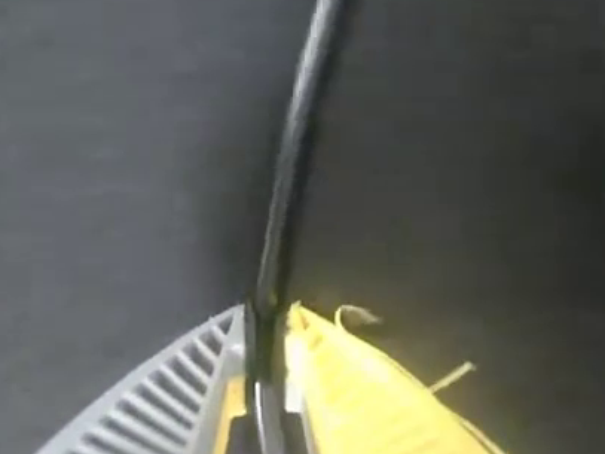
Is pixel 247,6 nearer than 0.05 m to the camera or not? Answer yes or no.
No.
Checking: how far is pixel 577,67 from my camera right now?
Approximately 0.103 m.
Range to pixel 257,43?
Approximately 0.101 m.
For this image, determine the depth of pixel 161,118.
Approximately 0.106 m.
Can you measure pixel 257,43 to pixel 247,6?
Approximately 0.005 m.
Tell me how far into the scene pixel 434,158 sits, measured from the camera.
Approximately 0.110 m.
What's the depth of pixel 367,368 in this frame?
Approximately 0.108 m.
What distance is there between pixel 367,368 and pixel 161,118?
Approximately 0.051 m.
